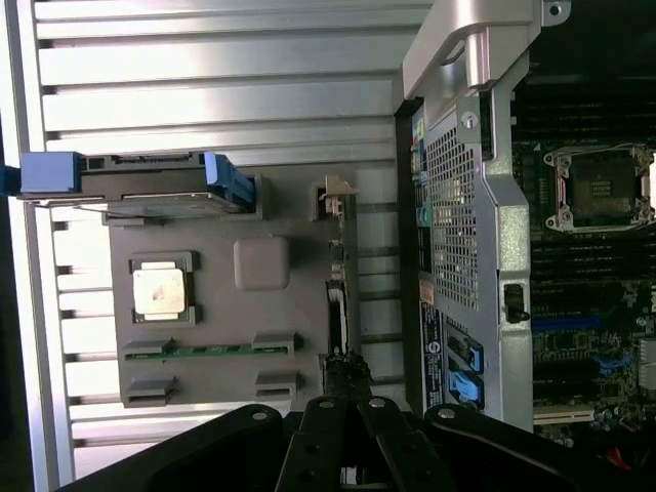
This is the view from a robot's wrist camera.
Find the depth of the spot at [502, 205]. Relative to the camera, the spot at [502, 205] sits at a depth of 0.198 meters.
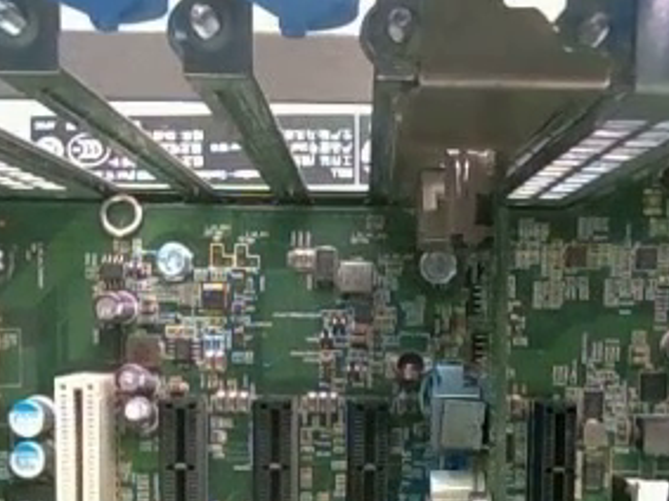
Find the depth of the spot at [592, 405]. Relative to the camera, the spot at [592, 405] sits at a depth of 0.205 meters.
